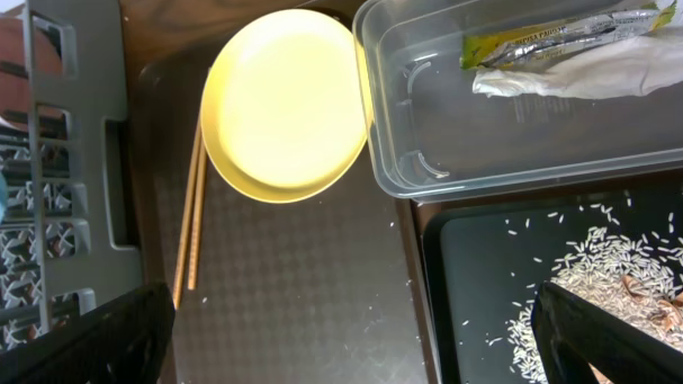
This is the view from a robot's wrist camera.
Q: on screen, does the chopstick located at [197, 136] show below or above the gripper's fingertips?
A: above
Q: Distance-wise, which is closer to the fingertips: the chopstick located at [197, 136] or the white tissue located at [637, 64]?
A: the white tissue
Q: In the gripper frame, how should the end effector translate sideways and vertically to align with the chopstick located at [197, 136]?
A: 6.6 inches to the left and 2.0 inches down
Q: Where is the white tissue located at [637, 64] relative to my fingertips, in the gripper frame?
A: 7.9 inches to the right, 1.5 inches up and 7.6 inches forward
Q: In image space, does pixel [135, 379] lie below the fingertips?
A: yes
